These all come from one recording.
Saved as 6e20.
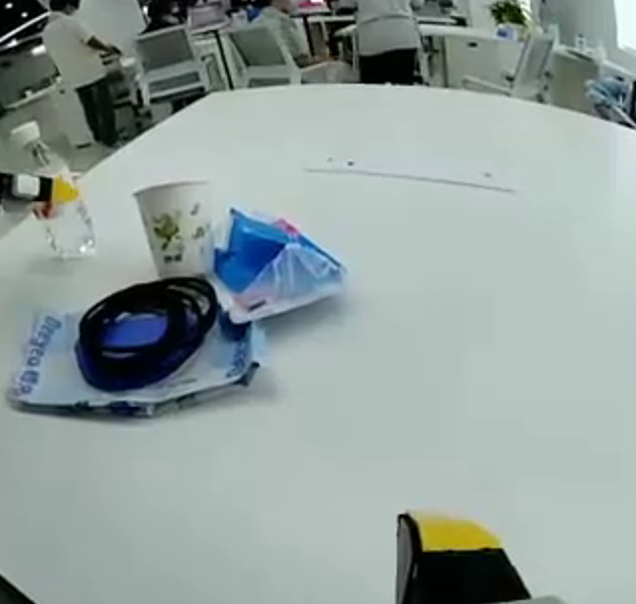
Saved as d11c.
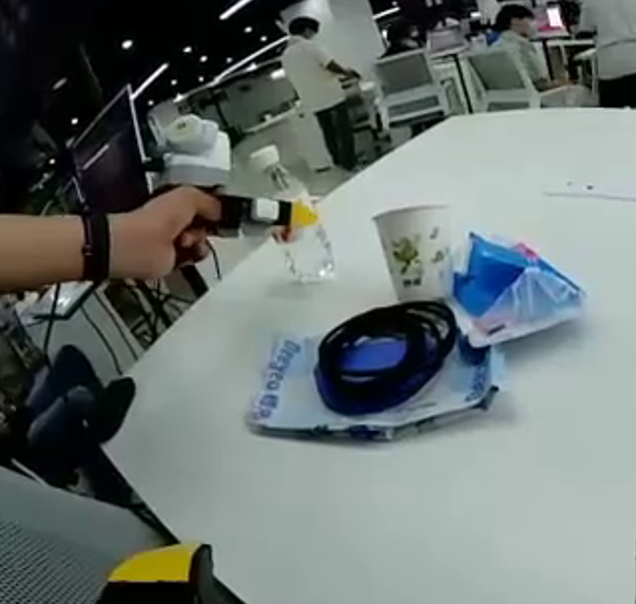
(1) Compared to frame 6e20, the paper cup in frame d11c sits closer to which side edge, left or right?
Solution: right
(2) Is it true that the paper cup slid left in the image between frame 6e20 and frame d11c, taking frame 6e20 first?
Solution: no
